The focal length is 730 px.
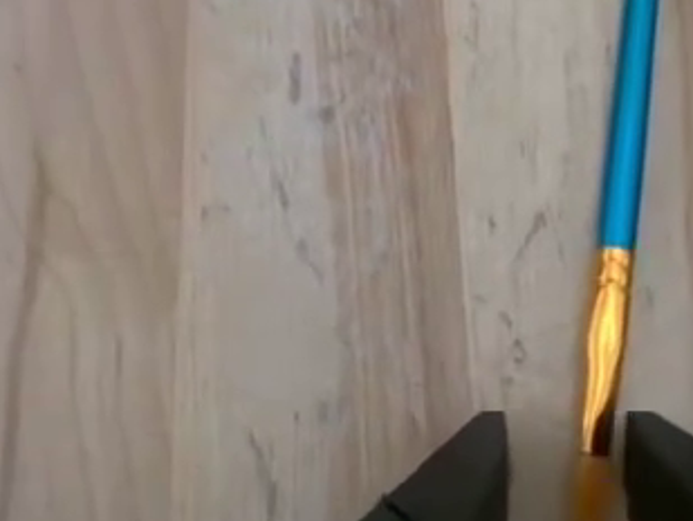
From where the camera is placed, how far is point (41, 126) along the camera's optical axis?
118 mm

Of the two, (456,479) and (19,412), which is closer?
(456,479)

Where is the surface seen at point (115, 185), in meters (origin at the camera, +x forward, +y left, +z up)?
(0.113, 0.032, 0.010)

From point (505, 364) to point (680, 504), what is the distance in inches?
1.22

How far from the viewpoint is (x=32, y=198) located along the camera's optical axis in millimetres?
115

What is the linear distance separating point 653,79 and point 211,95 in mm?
66

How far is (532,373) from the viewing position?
3.76 inches

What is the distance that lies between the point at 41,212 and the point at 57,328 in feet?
0.057

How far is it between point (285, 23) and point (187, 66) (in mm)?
16

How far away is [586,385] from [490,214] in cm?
2.8

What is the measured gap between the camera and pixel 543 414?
9.4cm

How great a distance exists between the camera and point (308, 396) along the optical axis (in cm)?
10.0

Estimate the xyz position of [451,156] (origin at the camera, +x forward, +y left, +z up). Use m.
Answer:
(0.106, -0.016, 0.015)

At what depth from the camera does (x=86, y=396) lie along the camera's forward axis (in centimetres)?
10.6

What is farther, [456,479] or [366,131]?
[366,131]

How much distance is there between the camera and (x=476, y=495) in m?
0.073

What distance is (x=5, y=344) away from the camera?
0.359ft

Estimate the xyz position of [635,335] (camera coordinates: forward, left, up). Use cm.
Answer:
(9.4, -4.0, -1.0)

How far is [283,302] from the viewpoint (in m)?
0.105

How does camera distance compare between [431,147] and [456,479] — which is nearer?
[456,479]
